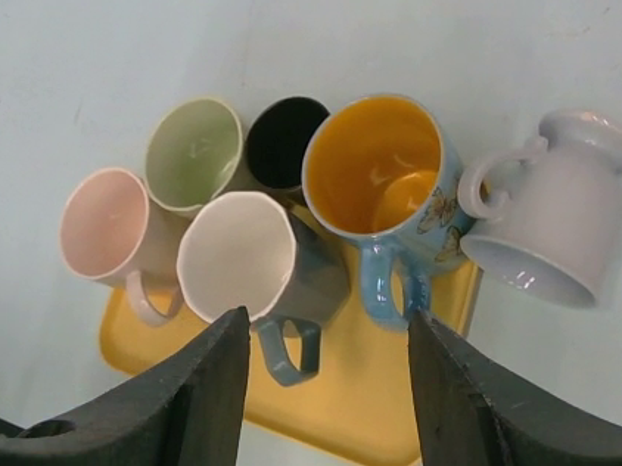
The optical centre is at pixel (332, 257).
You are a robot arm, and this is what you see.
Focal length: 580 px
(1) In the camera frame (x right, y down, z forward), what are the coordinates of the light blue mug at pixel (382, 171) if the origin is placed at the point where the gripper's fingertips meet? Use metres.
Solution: 0.035, -0.075, 0.239
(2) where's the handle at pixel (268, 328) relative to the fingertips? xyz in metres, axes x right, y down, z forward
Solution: -0.035, 0.023, 0.183
